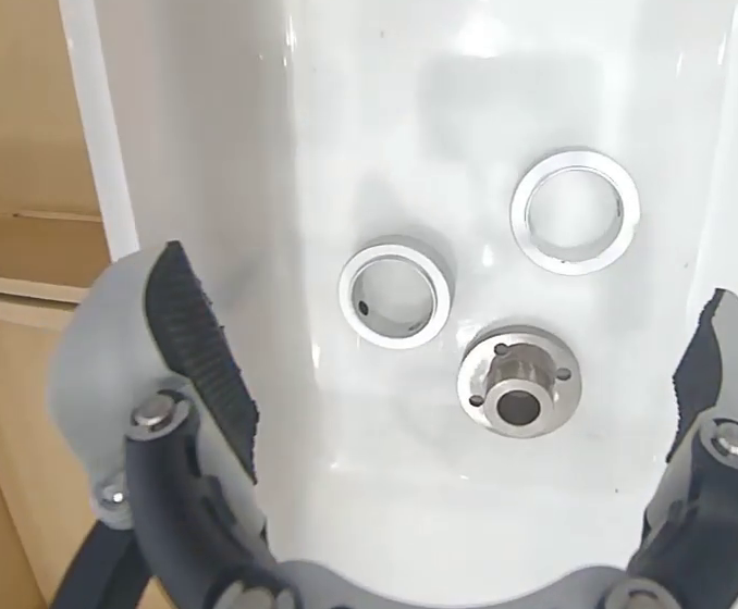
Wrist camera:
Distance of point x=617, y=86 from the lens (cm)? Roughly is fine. 18
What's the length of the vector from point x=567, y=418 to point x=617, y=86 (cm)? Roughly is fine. 14
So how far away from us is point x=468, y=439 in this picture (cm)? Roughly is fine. 26
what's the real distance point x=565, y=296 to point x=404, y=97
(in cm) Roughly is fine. 11
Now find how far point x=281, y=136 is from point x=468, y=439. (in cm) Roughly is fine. 17
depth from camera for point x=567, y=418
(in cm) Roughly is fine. 22
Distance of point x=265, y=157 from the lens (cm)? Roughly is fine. 21
